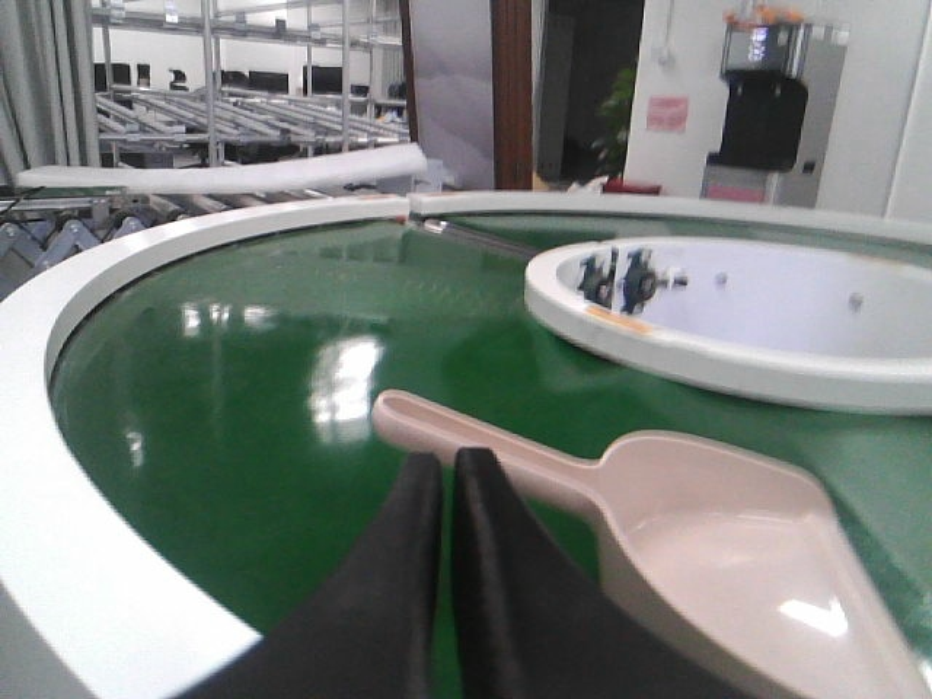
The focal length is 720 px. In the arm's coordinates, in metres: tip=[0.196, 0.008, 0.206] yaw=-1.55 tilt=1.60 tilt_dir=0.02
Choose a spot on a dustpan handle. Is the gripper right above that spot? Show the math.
Dustpan handle: at (539, 459)
Going straight down, the gripper lands: below the picture
Offset right in the picture ≈ 0.059 m
Offset up in the picture ≈ 0.224 m
Picture right, in the arm's axes = (cos(yaw), sin(yaw)) = (cos(-1.55), sin(-1.55)) = (0.021, -1.000)
Picture up, in the arm's axes = (-sin(yaw), cos(yaw)) = (1.000, 0.021)
Move = offset right × picture right + offset up × picture up = 0.059 × (0.021, -1.000) + 0.224 × (1.000, 0.021) = (0.225, -0.054) m
Target = tip + move = (0.196, 0.008) + (0.225, -0.054) = (0.421, -0.046) m
Distance to move = √(0.225² + (-0.054)²) = 0.231 m
Lined up (within 0.02 m)? 0.231 ≥ 0.02, so no
